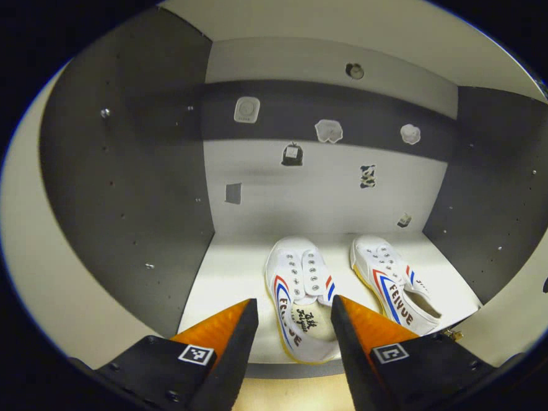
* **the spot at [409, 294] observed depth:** 20.1 centimetres
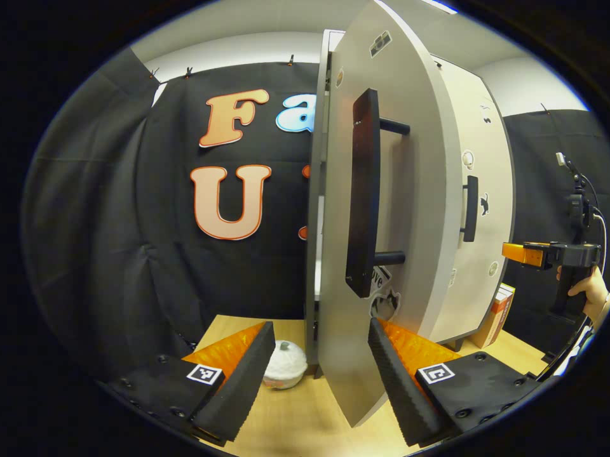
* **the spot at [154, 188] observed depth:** 68.5 centimetres
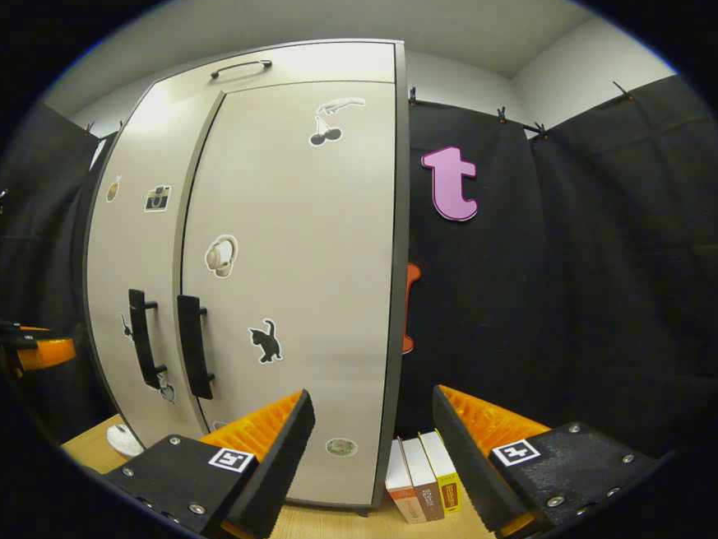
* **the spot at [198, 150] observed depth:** 27.1 centimetres
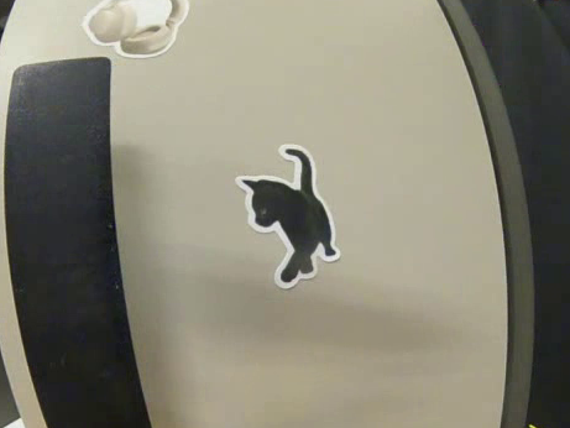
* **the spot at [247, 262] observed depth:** 14.2 centimetres
